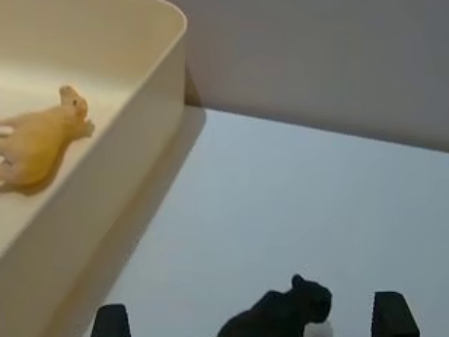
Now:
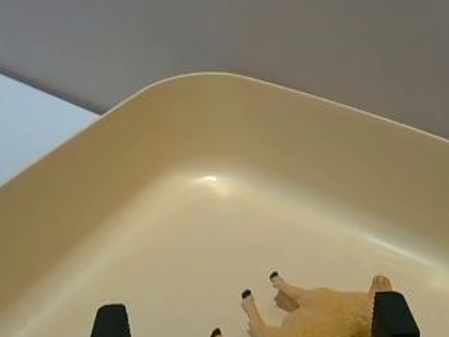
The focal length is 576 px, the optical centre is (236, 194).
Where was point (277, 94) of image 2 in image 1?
out of view
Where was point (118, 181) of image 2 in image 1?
out of view
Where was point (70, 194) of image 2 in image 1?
out of view
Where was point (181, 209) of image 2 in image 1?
out of view
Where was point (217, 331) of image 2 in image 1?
out of view
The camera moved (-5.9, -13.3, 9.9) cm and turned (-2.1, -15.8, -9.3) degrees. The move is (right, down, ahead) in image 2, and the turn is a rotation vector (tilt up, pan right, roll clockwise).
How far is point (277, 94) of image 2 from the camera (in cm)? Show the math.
In image 1: out of view, so can't triangulate
Depth ≈ 35.1 cm
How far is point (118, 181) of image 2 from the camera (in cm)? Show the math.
In image 1: out of view, so can't triangulate
Depth ≈ 36.6 cm
